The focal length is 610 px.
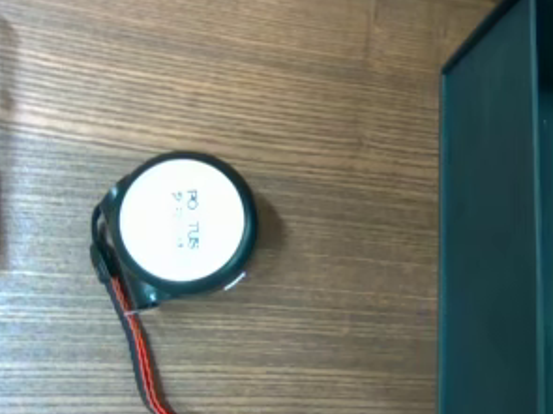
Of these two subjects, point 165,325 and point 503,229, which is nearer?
point 503,229

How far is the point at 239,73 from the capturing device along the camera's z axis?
0.28 metres

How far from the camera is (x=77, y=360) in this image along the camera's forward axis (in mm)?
247

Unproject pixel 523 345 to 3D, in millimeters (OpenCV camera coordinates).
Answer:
(84, 47, 196)

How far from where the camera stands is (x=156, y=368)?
250 millimetres

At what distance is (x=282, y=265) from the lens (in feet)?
0.86

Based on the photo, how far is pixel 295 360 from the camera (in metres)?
0.26

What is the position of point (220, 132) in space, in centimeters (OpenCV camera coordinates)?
(-2.3, -3.2, 27.3)

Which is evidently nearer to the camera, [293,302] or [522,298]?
[522,298]

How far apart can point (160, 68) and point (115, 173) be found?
0.05 metres

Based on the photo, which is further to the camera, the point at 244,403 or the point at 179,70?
the point at 179,70

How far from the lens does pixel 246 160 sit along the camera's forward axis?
0.890ft

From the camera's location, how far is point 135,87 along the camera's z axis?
27.3cm

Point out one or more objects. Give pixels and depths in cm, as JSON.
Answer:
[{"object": "container", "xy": [488, 272], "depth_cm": 22.5}]

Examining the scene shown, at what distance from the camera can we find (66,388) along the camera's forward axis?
0.24 metres

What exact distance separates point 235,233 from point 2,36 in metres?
0.13

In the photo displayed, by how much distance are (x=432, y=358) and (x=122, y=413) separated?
0.429ft

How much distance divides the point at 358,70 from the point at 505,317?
0.14 metres
